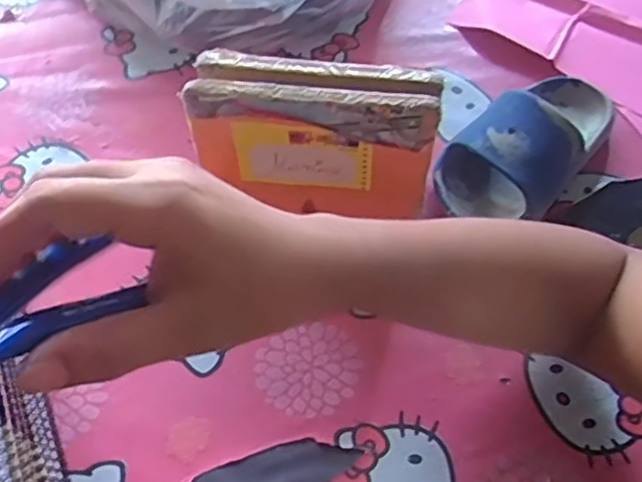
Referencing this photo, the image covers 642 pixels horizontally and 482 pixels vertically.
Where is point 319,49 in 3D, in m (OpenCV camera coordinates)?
(-0.001, -0.167, 0.585)

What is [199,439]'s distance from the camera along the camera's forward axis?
15.98 inches

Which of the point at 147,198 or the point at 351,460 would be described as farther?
the point at 351,460

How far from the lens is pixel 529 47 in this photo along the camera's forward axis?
579 millimetres

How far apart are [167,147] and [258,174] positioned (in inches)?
3.96

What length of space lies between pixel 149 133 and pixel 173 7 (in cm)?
9.8

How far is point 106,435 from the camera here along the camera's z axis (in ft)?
1.328

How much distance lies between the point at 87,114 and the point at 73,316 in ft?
1.184

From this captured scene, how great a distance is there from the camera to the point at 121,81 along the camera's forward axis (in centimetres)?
57.0

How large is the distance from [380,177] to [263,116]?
0.307ft

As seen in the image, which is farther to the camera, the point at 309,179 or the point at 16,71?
the point at 16,71

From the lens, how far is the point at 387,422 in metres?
0.412

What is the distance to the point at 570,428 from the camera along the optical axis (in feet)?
1.343

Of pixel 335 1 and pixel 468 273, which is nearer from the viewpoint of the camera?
pixel 468 273

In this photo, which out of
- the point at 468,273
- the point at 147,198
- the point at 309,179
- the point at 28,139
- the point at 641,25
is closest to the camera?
the point at 147,198

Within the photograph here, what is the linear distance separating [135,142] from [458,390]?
1.012 ft

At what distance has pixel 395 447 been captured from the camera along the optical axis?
1.324 ft

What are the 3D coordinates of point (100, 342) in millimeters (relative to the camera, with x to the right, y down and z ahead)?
(-73, 34, 221)

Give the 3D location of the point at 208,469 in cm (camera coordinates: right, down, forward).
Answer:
(-6.6, 13.5, 39.7)

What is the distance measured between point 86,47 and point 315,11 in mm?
206

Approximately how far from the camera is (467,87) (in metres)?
0.563

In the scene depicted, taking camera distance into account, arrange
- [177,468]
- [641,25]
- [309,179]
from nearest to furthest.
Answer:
[177,468] → [309,179] → [641,25]

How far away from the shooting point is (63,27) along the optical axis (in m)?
0.601
